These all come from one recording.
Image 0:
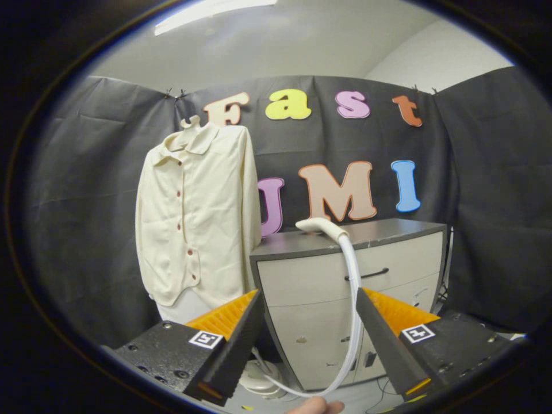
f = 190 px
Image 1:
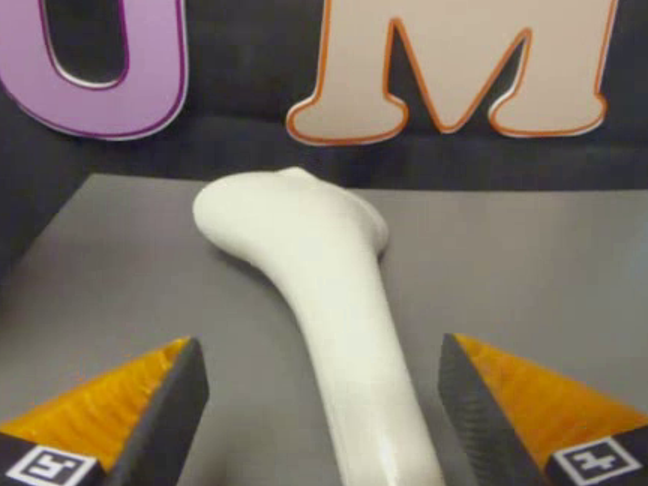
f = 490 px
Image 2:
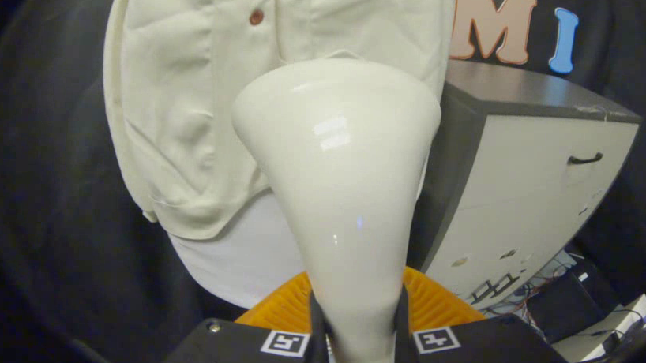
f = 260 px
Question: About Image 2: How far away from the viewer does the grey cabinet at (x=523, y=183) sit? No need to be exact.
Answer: approx. 0.28 meters

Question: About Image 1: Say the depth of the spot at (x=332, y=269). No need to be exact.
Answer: approx. 0.22 meters

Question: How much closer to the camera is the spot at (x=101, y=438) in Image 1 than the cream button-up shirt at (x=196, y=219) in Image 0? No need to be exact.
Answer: 0.37 meters

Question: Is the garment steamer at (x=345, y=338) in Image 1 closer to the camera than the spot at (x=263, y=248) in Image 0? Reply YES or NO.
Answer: YES

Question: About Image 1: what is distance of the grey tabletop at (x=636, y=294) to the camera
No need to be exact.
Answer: approx. 0.27 meters

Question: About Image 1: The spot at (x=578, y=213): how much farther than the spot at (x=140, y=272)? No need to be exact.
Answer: approx. 0.08 meters

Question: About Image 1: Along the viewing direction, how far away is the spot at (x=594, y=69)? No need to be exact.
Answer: approx. 0.43 meters

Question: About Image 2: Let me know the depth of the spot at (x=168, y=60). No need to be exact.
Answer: approx. 0.21 meters

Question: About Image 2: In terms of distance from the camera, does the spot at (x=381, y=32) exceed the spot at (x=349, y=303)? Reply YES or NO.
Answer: YES

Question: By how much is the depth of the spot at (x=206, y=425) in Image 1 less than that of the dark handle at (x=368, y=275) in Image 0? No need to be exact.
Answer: 0.18 meters

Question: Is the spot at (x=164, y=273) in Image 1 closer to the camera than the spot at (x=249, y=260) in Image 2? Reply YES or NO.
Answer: YES

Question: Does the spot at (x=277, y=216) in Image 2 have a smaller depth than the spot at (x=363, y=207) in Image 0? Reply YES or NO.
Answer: YES

